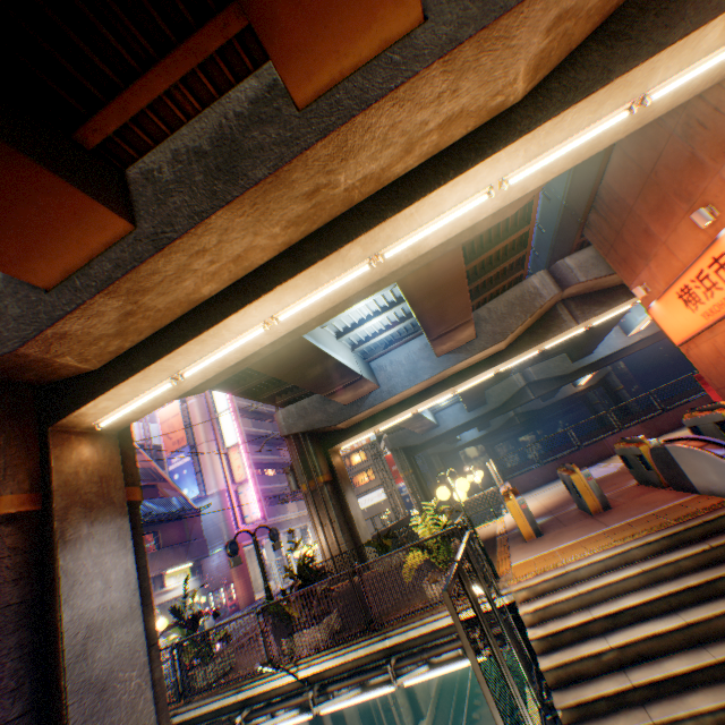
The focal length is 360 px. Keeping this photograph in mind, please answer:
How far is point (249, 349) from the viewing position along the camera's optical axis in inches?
317

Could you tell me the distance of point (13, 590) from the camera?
6223 millimetres

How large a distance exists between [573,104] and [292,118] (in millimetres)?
4283

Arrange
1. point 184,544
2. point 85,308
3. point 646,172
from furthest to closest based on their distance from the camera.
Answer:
point 184,544
point 646,172
point 85,308

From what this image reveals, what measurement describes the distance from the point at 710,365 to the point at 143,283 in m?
16.2

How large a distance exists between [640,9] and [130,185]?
872 centimetres

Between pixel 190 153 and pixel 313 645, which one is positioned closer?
pixel 190 153

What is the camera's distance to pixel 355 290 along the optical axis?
25.0ft

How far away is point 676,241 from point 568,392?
54606mm

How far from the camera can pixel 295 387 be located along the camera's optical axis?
1905 centimetres

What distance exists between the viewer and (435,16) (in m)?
5.00

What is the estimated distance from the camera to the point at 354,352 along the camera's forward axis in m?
17.0

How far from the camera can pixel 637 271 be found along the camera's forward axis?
13.0m

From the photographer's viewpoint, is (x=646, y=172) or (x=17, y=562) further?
(x=646, y=172)

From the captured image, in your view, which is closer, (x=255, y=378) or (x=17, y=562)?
(x=17, y=562)

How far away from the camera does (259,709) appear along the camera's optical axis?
8.11 meters

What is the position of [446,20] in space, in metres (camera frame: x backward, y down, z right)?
(-4.91, -4.63, 1.14)

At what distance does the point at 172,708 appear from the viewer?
27.7 ft

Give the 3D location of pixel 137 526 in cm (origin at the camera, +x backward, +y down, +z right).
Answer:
(-875, 395, -543)

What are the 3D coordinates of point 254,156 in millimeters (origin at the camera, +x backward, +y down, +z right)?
(-5531, -3137, -1651)

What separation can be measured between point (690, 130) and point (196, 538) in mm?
30864

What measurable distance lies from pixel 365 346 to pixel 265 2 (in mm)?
13106

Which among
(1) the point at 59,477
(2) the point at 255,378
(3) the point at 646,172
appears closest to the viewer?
(1) the point at 59,477
